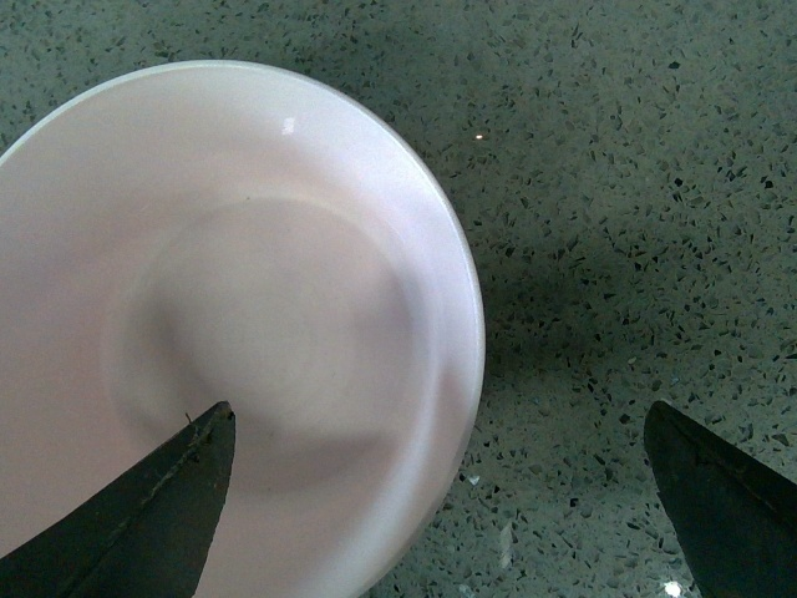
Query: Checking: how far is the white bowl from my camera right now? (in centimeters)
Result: 14.3 centimetres
